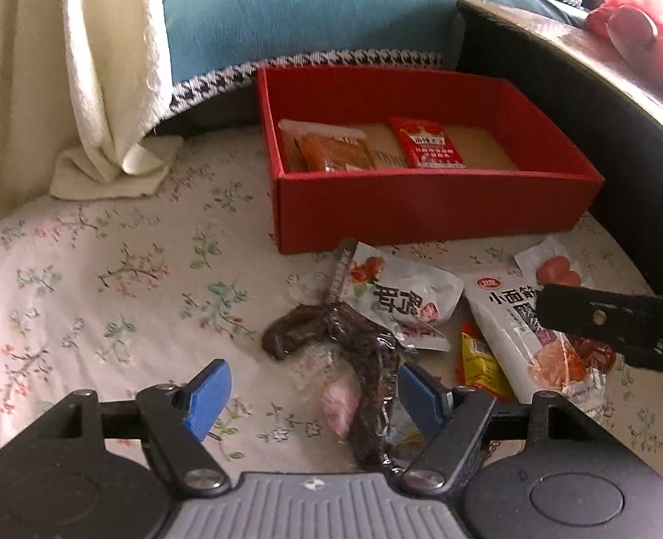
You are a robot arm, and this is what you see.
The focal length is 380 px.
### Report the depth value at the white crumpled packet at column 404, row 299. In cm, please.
Somewhere near 23.3 cm.

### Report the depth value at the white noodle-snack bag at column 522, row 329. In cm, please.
Somewhere near 21.5 cm.

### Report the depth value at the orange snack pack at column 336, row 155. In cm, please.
Somewhere near 29.7 cm.

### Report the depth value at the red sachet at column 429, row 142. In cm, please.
Somewhere near 36.0 cm.

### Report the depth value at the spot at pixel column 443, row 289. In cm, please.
Somewhere near 23.7 cm.

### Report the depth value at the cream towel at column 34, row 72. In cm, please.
Somewhere near 20.5 cm.

